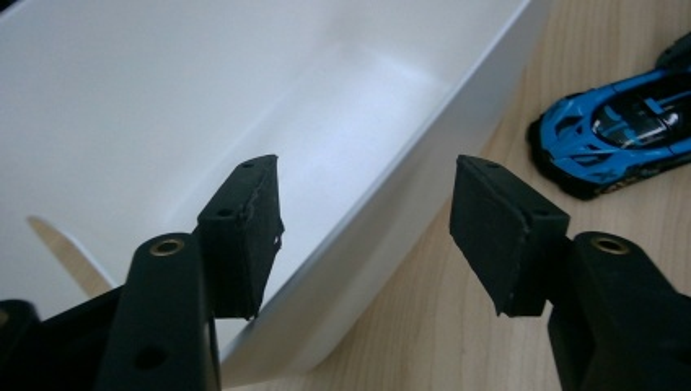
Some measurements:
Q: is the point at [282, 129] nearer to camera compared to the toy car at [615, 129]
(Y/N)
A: N
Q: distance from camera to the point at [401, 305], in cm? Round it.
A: 21 cm
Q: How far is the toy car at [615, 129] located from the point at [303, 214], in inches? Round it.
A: 8 in
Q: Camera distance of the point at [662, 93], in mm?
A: 220 mm
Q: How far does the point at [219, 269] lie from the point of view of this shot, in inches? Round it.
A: 3 in
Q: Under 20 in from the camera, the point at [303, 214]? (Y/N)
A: Y
